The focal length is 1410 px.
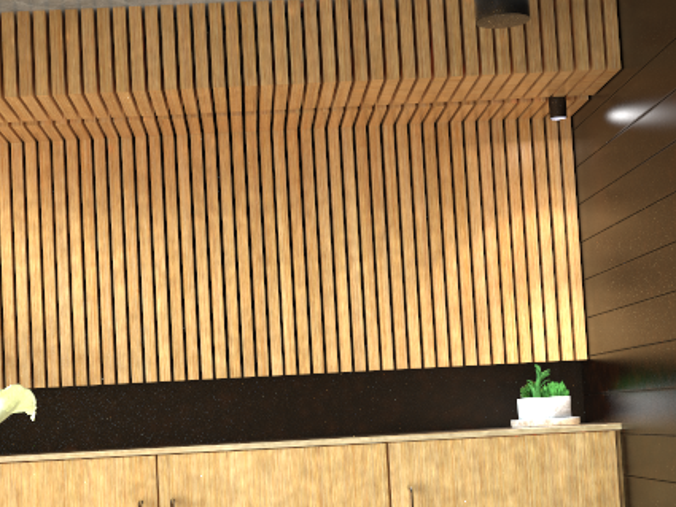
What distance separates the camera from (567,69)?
23.6 feet

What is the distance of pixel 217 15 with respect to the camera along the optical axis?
23.4 feet

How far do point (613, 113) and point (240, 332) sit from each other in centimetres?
248

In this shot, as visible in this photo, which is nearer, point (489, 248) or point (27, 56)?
point (27, 56)

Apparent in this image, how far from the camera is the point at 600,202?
25.5ft

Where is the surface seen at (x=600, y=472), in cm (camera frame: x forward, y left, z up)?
(750, -139, -117)

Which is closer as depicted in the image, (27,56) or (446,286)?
(27,56)

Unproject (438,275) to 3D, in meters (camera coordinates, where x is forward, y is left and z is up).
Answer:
(8.18, -0.58, -0.13)

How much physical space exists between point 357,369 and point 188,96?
75.4 inches

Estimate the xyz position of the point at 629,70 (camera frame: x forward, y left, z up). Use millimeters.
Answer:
(7104, -1442, 906)

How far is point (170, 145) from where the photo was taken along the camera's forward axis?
322 inches

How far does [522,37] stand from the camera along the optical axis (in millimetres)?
7203

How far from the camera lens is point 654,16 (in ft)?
21.8

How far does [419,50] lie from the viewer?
717cm

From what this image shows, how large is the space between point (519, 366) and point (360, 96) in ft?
6.50

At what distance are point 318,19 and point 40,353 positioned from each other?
249 centimetres

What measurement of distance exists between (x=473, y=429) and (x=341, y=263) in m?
1.22

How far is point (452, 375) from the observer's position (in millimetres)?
8325

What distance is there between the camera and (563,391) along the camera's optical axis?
8.00m

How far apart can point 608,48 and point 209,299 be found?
264cm
